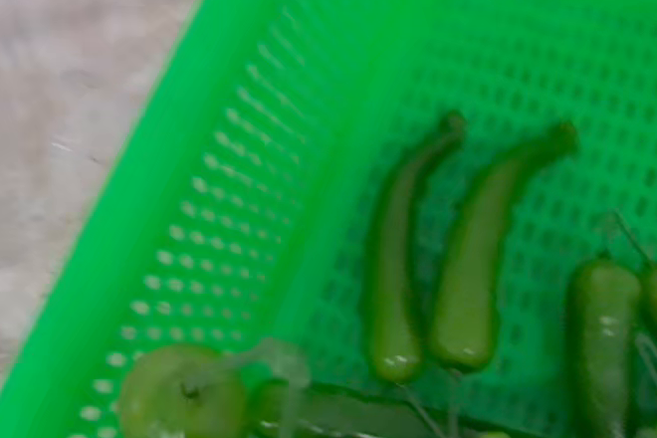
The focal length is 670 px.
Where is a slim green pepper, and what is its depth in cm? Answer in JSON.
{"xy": [462, 339], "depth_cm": 21.3}
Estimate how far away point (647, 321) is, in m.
0.213
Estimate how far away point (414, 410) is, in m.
0.222
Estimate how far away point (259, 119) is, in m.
0.215
